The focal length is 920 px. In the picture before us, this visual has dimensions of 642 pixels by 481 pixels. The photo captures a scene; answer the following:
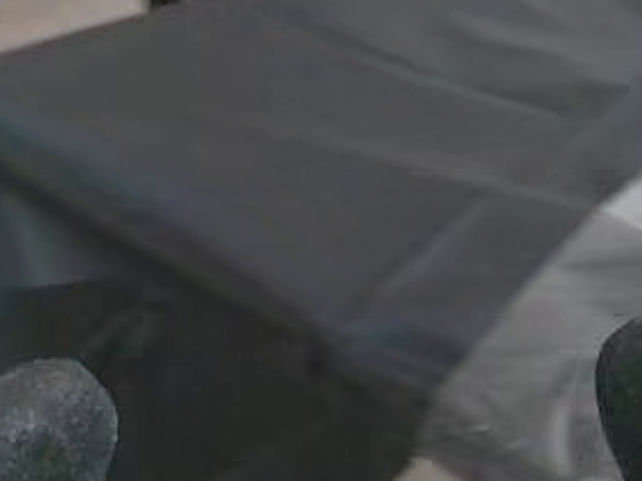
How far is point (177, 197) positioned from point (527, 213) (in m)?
0.10

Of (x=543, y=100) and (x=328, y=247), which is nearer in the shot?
(x=328, y=247)

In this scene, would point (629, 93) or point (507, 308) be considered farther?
point (629, 93)

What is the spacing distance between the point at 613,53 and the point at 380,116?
4.81 inches

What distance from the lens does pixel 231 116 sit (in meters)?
0.29

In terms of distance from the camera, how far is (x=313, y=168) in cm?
27.2

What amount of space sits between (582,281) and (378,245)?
0.05 metres

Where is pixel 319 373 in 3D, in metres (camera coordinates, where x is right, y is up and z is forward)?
(0.000, -0.032, 0.217)

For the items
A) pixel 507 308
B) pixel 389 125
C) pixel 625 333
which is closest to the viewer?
pixel 625 333

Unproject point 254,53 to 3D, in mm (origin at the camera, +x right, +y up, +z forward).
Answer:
(-24, 68, 338)

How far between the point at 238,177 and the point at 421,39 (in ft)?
0.43

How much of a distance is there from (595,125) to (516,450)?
0.497 ft

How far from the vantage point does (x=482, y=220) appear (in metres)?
0.25

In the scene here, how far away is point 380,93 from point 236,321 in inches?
4.57

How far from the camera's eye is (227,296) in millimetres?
235

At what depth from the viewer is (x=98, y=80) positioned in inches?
12.31

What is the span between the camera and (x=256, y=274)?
0.23 meters

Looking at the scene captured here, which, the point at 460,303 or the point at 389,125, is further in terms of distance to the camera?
the point at 389,125

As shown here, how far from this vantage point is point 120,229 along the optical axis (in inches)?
10.15

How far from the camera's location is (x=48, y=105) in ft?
0.98

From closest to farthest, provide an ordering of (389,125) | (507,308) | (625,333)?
(625,333) → (507,308) → (389,125)

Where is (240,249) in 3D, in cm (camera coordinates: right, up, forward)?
(-2.1, -0.3, 24.0)

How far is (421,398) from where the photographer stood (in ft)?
0.66
